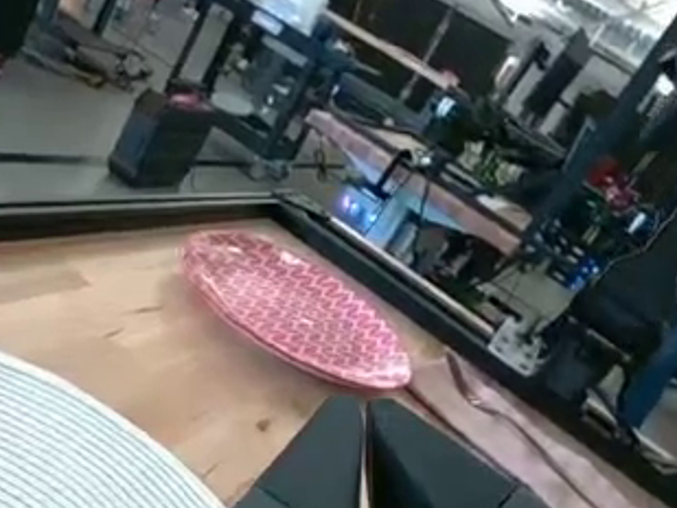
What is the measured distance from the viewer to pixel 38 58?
4125 mm

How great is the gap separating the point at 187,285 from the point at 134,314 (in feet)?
0.28

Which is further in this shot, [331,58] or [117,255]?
[331,58]

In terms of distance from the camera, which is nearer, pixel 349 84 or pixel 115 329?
pixel 115 329

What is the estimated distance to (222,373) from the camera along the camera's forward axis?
0.46 metres

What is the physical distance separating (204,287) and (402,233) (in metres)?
2.04

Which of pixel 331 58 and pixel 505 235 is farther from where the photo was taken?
pixel 331 58

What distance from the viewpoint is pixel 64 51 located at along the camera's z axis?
4348 mm

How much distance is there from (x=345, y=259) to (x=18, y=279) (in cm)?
43.4

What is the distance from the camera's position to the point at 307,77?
410.7cm

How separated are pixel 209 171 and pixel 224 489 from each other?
356.1 centimetres

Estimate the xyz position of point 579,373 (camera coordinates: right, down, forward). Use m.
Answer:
(0.239, 0.120, 0.718)

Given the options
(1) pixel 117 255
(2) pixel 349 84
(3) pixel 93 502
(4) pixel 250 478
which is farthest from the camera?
(2) pixel 349 84

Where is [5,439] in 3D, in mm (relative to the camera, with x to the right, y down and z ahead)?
(-150, 83, 303)

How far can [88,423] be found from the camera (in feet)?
1.12

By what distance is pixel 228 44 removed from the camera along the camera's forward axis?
4.35 m

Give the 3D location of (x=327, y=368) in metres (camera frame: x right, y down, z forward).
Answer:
(-0.009, 0.084, 0.511)

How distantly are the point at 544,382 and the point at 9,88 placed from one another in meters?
3.35

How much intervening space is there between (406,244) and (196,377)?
2.16m

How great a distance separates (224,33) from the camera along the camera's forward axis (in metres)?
4.31

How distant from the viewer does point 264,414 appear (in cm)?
44.1

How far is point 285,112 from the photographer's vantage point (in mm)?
4091

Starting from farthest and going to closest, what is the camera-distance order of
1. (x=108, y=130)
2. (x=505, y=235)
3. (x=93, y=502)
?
(x=108, y=130)
(x=505, y=235)
(x=93, y=502)
